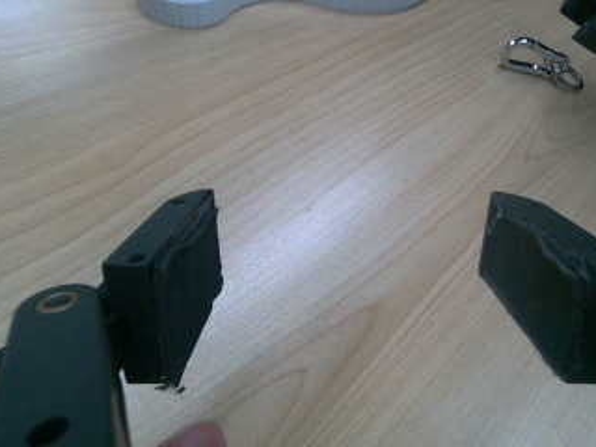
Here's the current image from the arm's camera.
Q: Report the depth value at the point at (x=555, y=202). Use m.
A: About 0.215 m from the camera.
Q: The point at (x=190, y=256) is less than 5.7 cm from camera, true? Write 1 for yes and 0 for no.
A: 0
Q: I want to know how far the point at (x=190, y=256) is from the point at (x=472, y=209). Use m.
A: Just about 0.163 m.
